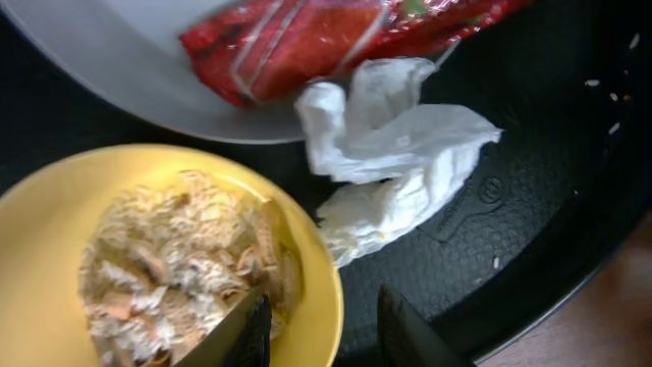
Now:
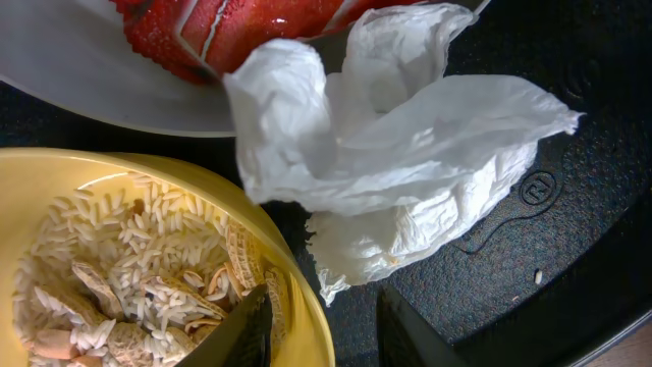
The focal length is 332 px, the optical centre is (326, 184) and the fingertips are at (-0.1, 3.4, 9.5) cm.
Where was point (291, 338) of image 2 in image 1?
[304, 304]
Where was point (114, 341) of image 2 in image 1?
[166, 302]
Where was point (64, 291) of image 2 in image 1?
[126, 264]
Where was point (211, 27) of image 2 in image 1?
[258, 67]
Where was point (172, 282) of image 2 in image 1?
[211, 258]
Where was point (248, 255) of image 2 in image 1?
[272, 236]
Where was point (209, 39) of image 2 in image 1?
[255, 75]
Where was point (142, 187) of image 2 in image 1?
[189, 183]
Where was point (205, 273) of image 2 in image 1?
[234, 254]
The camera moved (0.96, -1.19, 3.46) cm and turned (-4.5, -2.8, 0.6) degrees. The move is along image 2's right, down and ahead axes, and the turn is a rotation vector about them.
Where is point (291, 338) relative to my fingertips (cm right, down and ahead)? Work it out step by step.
In image 1: (304, 304)
Lens distortion: small
Without the rotation = (304, 304) rotated by (4.5, 2.8, -0.6) degrees = (322, 275)
Disparity in y = 275 - 338 = -63 px
Pixels from centre = 275 - 184 = 91 px
Depth = (focal length * move down - pixels from centre * move ahead) / disparity = (332 * (-1.19) - 91 * 3.46) / (-63) = (-395.08 - 314.86) / (-63) = -709.94 / (-63) = 11.3 cm
Right of the camera = (x - centre x) * depth / focal length = (291 - 326) * 11.3 / 332 = -1.2 cm
Down from the camera = (y - centre y) * depth / focal length = (338 - 184) * 11.3 / 332 = 5.2 cm
From the fingertips = (right, down, depth) - fingertips = (-1.2, 5.2, 11.3) - (-0.1, 3.4, 9.5) = (-1.1, 1.8, 1.8) cm
Between the fingers? no
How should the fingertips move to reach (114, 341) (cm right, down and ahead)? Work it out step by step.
In image 1: (166, 302)
Lens distortion: small
Without the rotation = (166, 302) rotated by (4.5, 2.8, -0.6) degrees = (190, 273)
Disparity in x = 190 - 114 = 76 px
Pixels from centre = 190 - 326 = -136 px
Depth = (focal length * move right - pixels from centre * move ahead) / disparity = (332 * 0.96 - (-136) * 3.46) / 76 = (318.72 - (-470.56)) / 76 = 789.28 / 76 = 10.4 cm
Right of the camera = (x - centre x) * depth / focal length = (114 - 326) * 10.4 / 332 = -6.6 cm
Down from the camera = (y - centre y) * depth / focal length = (341 - 184) * 10.4 / 332 = 4.9 cm
From the fingertips = (right, down, depth) - fingertips = (-6.6, 4.9, 10.4) - (-0.1, 3.4, 9.5) = (-6.5, 1.5, 0.9) cm
Between the fingers? no
